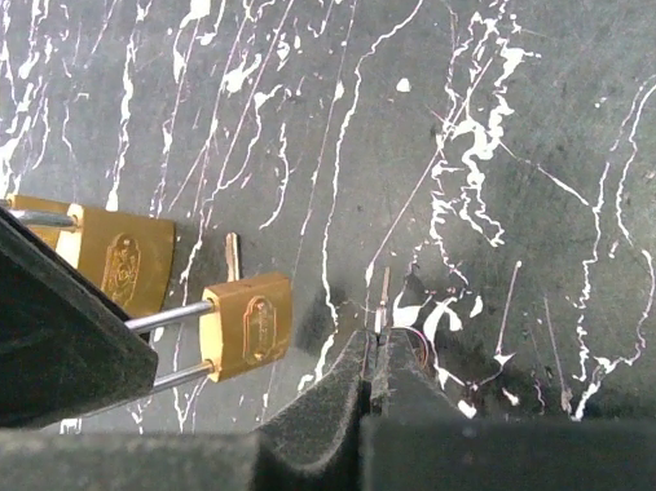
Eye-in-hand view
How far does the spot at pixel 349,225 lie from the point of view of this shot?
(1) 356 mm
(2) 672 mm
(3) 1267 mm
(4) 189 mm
(4)
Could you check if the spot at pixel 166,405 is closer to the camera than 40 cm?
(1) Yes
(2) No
(1)
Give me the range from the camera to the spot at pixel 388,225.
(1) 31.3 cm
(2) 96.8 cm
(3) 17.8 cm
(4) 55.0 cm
(3)
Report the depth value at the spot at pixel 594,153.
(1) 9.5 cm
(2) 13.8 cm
(2)
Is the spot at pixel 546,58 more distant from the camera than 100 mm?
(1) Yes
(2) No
(1)
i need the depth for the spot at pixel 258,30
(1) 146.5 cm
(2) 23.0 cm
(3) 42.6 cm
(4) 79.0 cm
(2)
